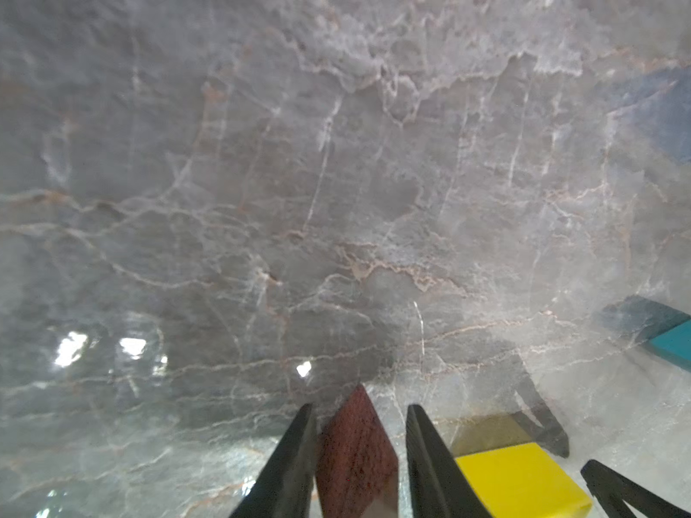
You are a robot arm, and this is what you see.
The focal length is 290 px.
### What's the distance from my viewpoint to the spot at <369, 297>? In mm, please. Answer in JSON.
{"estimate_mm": 87}

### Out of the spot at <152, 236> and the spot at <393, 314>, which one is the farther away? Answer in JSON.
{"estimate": "spot at <393, 314>"}

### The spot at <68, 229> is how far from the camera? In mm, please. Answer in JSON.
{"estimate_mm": 61}

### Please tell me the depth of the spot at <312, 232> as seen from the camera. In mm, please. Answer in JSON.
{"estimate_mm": 76}

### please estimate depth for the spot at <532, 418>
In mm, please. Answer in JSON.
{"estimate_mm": 135}

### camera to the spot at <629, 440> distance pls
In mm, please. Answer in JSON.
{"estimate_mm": 180}

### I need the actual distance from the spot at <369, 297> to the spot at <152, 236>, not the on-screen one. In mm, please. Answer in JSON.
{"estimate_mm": 56}

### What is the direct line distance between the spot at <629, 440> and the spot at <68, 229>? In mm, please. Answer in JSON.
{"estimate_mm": 291}

